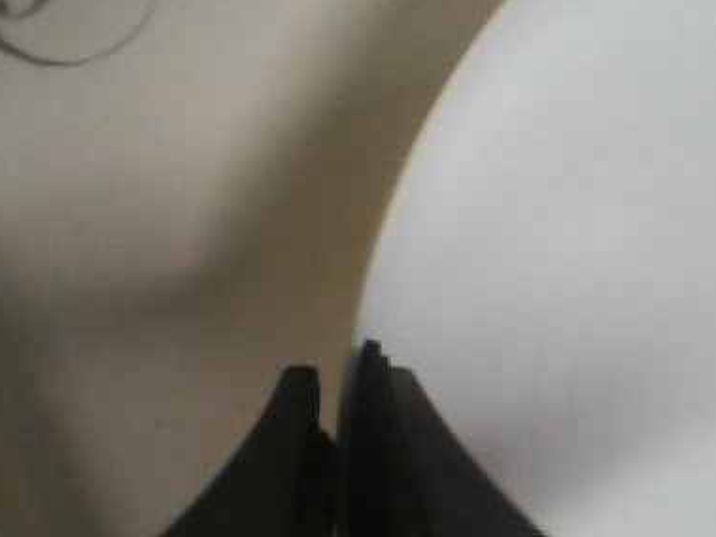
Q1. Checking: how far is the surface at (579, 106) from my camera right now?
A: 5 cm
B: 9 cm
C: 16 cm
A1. C: 16 cm

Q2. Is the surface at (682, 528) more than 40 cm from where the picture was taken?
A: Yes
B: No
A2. B: No

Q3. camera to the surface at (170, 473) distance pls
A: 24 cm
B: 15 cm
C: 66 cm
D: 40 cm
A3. B: 15 cm

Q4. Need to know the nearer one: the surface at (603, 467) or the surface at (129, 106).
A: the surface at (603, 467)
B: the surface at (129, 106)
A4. B: the surface at (129, 106)

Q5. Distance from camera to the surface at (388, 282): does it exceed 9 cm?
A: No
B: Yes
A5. B: Yes

